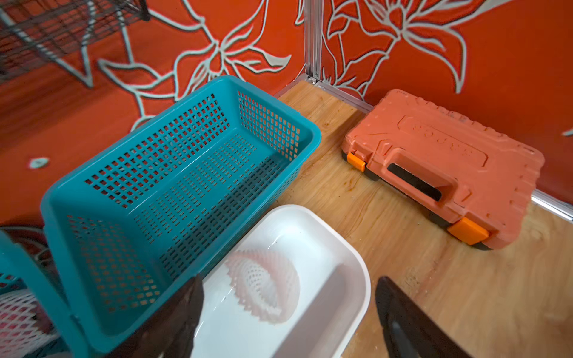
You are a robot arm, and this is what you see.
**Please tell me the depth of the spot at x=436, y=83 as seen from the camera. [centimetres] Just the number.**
41.2

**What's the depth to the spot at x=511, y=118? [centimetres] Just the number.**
35.9

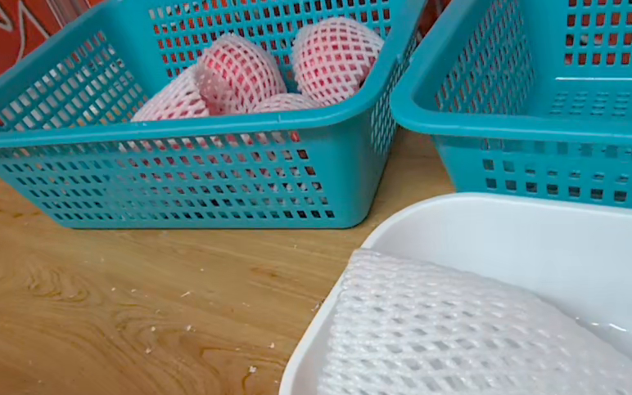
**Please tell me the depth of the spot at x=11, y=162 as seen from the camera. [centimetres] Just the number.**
43.3

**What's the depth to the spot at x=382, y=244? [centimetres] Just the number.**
28.1

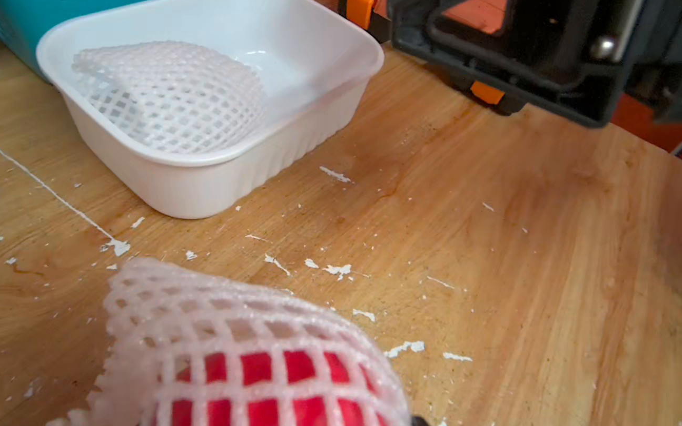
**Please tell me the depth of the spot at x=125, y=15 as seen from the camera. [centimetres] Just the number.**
25.2

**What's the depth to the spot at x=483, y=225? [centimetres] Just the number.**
32.2

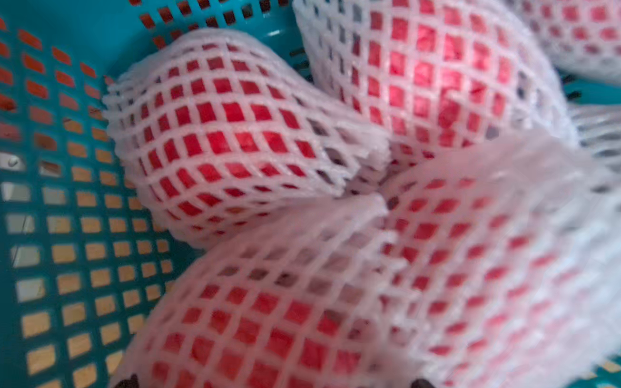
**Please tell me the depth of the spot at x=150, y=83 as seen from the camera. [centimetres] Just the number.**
14.0

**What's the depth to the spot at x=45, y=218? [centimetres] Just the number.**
11.5

